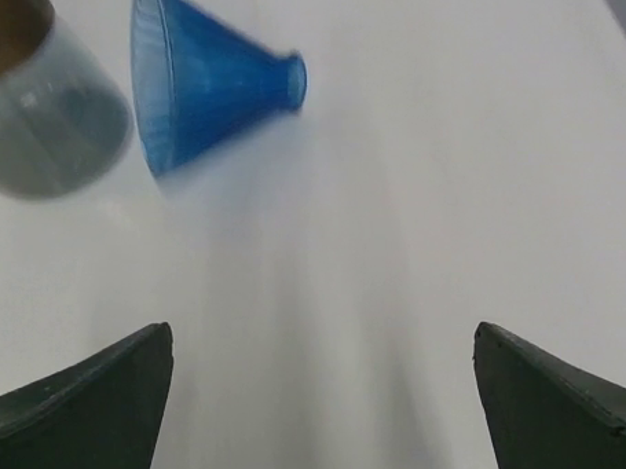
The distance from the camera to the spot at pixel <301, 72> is 11.6 inches.
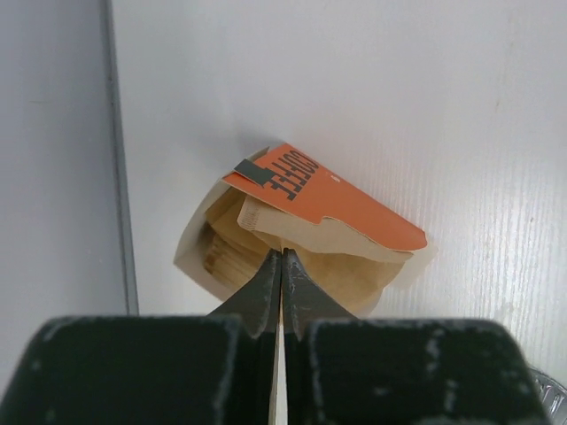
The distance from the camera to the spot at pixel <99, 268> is 12.9 inches.
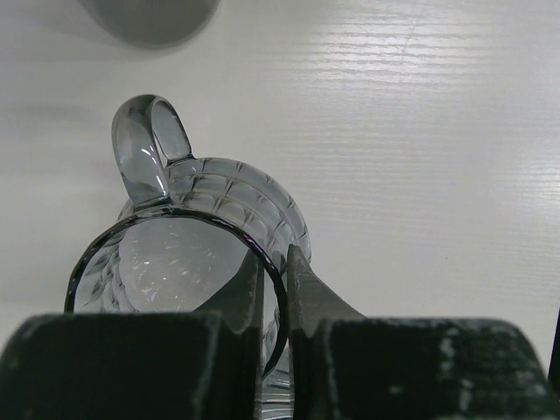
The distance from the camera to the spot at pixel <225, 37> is 8.5 inches.
